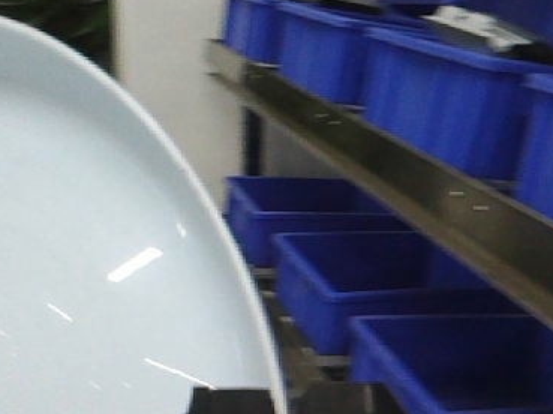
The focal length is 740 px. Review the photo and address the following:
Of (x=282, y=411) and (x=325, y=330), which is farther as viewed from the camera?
(x=325, y=330)

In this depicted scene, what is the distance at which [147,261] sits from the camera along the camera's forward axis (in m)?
0.18

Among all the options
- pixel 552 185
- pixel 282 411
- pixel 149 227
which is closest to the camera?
pixel 282 411

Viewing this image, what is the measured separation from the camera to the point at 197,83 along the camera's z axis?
6.699ft

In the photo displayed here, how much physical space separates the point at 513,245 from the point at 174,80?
1328 mm

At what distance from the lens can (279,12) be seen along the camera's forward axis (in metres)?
1.65

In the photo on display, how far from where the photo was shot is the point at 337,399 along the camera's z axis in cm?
10.1

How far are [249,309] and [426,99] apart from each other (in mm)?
968

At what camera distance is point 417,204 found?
1077mm

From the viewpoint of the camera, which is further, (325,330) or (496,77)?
(325,330)

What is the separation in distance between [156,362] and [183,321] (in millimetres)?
12

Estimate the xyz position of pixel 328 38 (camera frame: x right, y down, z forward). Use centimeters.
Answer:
(9.8, -31.4, 139.8)

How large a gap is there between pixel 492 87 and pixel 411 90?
176 millimetres

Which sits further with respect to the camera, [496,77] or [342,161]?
[342,161]

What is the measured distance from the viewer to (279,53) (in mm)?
1690

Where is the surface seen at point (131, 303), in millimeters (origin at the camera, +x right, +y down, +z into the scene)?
(-35, 23, 179)

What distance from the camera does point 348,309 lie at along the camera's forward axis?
5.236 feet

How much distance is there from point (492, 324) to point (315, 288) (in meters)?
0.38

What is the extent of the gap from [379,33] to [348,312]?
65.6cm

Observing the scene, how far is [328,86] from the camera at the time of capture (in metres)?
1.40

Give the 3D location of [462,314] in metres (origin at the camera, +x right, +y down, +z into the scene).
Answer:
(0.418, 0.241, 1.663)

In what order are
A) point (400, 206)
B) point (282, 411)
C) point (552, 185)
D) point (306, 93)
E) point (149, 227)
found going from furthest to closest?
1. point (306, 93)
2. point (400, 206)
3. point (552, 185)
4. point (149, 227)
5. point (282, 411)

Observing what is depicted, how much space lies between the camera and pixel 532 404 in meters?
1.53
